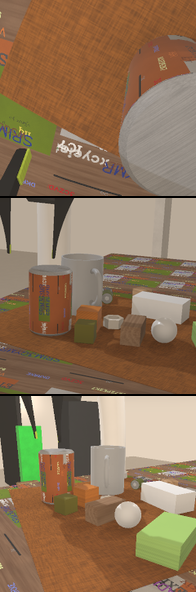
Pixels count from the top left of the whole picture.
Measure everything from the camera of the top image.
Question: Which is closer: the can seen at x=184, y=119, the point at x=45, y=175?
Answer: Looks like the can seen at x=184, y=119.

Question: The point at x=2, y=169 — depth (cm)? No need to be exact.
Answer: Around 29 cm.

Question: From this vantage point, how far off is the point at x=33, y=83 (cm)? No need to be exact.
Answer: 24 cm, roughly.

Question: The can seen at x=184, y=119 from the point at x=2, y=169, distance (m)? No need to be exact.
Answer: approx 0.24 m

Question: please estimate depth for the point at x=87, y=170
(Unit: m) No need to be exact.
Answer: Maybe 0.27 m.

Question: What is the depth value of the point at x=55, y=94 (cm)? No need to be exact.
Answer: Close to 24 cm.

